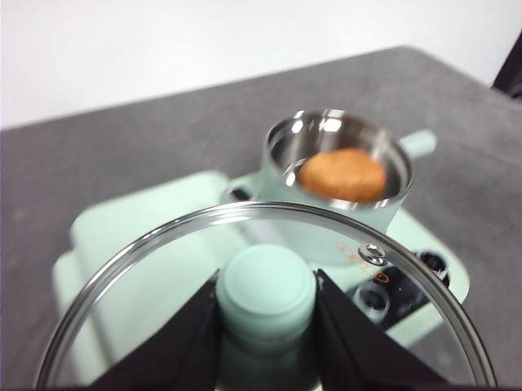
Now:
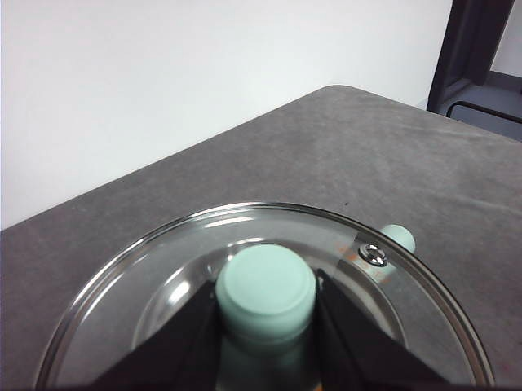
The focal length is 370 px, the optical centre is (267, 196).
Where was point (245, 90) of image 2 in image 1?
[331, 33]
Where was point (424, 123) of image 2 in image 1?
[477, 91]
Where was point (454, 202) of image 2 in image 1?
[480, 151]
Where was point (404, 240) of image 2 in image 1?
[428, 142]
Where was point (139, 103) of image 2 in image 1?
[252, 25]
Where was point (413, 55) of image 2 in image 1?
[489, 35]
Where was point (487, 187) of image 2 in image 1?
[511, 147]
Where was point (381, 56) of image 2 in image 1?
[457, 28]
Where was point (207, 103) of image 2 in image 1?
[300, 37]
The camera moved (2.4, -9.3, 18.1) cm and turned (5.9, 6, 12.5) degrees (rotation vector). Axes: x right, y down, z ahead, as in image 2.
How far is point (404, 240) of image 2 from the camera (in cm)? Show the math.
In image 1: (428, 142)
Lens distortion: small
Corrected for the turn = (428, 142) rotated by (-5.9, -6, -12.5) degrees = (372, 154)
Disparity in y = 154 − 240 = -86 px
Pixels from centre = 154 − 196 = -42 px
Depth = (focal length × move down − pixels from centre × move ahead) ÷ disparity = (370 × (-9.3) − (-42) × 18.1) ÷ (-86) = (-3441 − (-760.2)) ÷ (-86) = -2680.8 ÷ (-86) = 31.2 cm
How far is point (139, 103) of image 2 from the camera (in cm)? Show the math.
In image 1: (252, 25)
Lens distortion: small
Corrected for the turn = (252, 25) rotated by (-5.9, -6, -12.5) degrees = (183, 78)
Disparity in x = 183 − 139 = 44 px
Pixels from centre = 183 − 267 = -84 px
Depth = (focal length × move right − pixels from centre × move ahead) ÷ disparity = (370 × 2.4 − (-84) × 18.1) ÷ 44 = (888 − (-1520.4)) ÷ 44 = 2408.4 ÷ 44 = 54.7 cm
